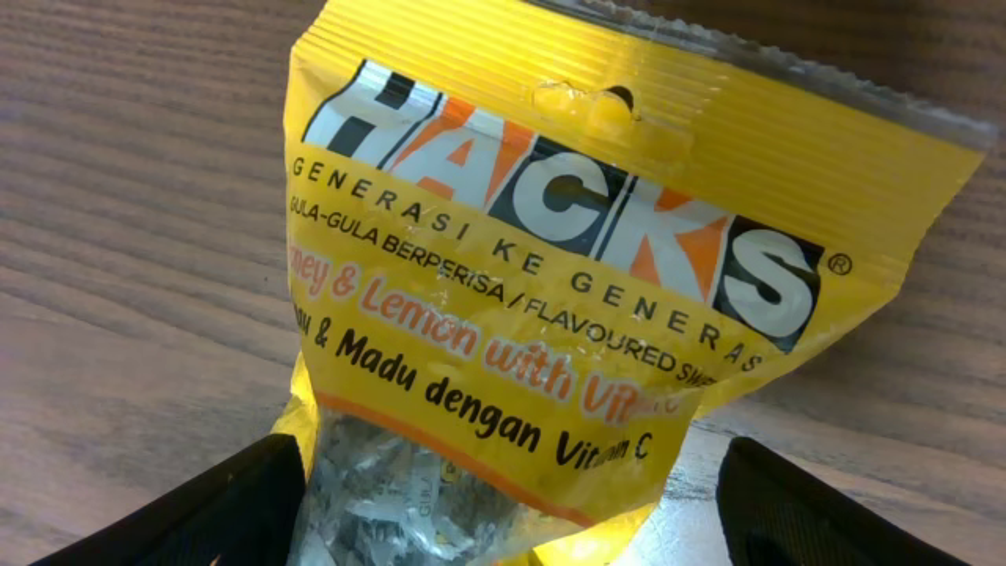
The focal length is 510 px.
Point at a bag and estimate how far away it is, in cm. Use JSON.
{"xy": [616, 203], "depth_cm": 7.9}
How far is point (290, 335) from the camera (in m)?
0.127
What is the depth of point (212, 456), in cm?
13.9
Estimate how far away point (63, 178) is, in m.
0.128
